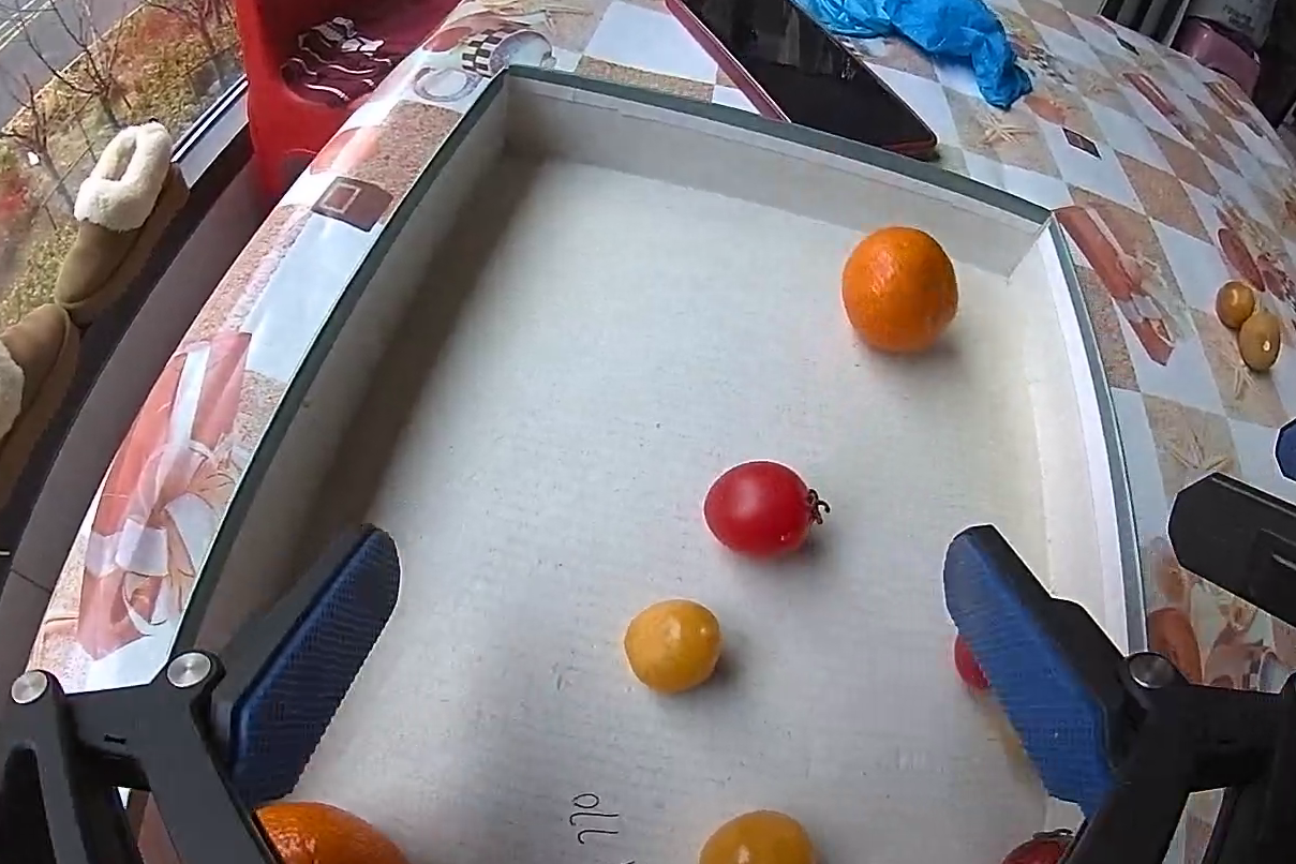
<question>With 12 o'clock as straight ahead, which is closer to the direction of the orange seen at <898, 276> for a viewer in front of the camera looking back at it: 3 o'clock or 9 o'clock?</question>
<answer>9 o'clock</answer>
<question>If the camera pans steadily, which direction, right or left, keeps the orange seen at <898, 276> in view the longest?</question>
<answer>Right</answer>
<question>If both were the same real size, which would look smaller in the photo: the dark phone or the red tomato seen at <761, 507>?</question>
<answer>The dark phone</answer>
